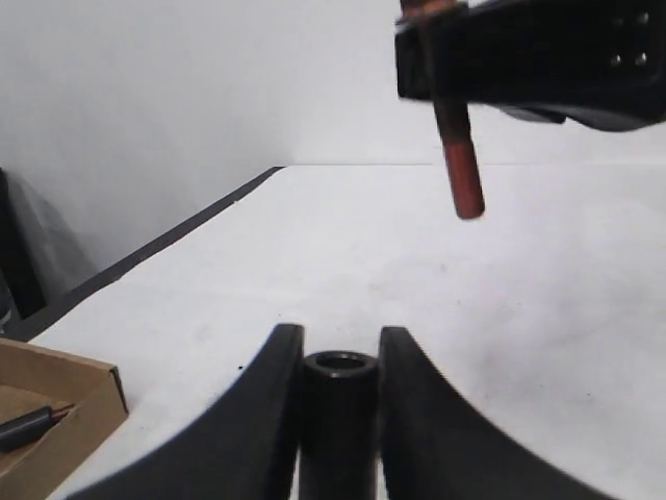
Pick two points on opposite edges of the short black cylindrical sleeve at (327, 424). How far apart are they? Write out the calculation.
Actual size ≈ 1.6 cm
Opposite edges: (301, 424), (377, 426)
Size in the image = √((377 - 301)² + (426 - 424)²) = 76 px
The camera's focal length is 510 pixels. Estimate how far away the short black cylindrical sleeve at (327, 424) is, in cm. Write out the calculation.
Distance = focal length × actual size / size in the image = 510 × 1.6 / 76 = 10.7 cm
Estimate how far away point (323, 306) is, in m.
0.455
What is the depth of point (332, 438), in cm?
10.5
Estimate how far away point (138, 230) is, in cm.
110.5
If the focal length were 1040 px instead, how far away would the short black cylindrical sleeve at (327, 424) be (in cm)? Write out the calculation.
Distance = focal length × actual size / size in the image = 1040 × 1.6 / 76 = 21.9 cm
